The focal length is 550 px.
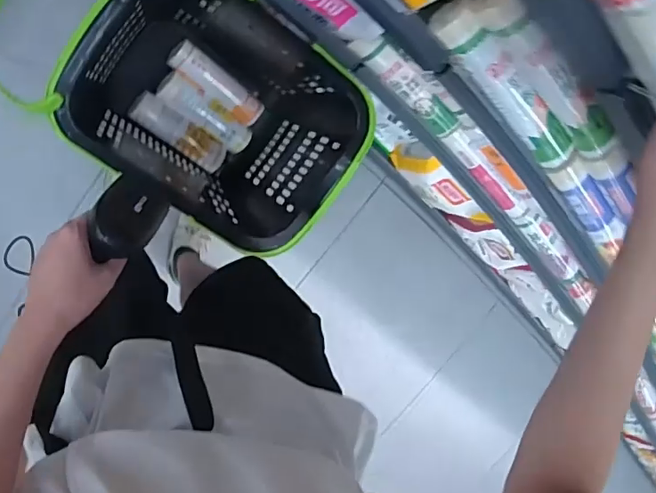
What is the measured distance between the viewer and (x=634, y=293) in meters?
0.356

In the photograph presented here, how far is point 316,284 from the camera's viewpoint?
1.581 m

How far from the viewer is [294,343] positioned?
2.436ft

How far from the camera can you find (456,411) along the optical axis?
6.268 feet

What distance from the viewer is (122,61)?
1.109 m

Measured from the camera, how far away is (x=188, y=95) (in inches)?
46.10

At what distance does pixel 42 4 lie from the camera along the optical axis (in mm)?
1103

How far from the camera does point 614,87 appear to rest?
41.1 cm

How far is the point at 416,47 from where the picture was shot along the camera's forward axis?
66.2cm
